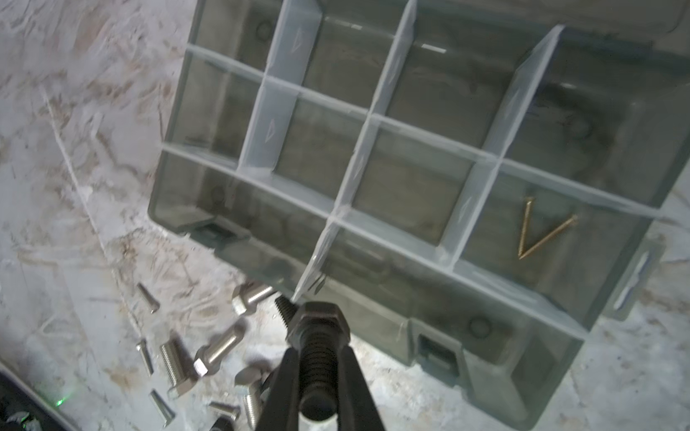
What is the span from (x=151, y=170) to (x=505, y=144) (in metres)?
0.30

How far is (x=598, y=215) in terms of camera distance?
0.608ft

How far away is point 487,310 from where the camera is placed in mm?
217

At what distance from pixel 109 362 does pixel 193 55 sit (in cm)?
34.1

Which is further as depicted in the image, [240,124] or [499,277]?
[240,124]

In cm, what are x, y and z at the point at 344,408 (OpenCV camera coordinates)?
(0.0, 4.4, 7.1)

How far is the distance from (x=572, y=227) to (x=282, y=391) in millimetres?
206

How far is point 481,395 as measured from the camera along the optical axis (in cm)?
18.5

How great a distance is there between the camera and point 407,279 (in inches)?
8.89

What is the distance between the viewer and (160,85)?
0.842 ft

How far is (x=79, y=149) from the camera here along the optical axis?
0.947 feet

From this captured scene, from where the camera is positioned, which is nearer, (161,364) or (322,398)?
(322,398)

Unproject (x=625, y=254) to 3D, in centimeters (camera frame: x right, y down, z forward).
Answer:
(14.0, 1.8, 15.7)

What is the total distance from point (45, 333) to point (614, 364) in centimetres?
58.0

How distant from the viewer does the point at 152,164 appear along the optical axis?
10.60 inches

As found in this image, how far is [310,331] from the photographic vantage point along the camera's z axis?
0.335ft

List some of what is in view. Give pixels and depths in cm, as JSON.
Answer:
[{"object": "black screw", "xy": [317, 320], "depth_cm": 10.5}]
